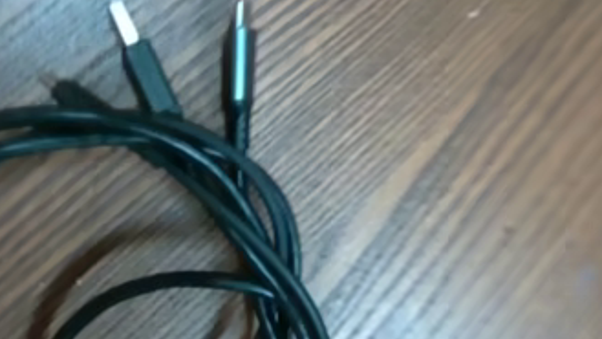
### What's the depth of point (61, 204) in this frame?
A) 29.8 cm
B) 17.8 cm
B) 17.8 cm

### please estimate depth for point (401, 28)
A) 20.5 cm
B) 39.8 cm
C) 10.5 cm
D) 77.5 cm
A) 20.5 cm

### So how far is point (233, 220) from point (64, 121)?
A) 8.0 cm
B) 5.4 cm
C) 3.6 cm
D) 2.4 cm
B) 5.4 cm

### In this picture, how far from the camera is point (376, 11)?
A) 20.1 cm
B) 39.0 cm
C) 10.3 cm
A) 20.1 cm

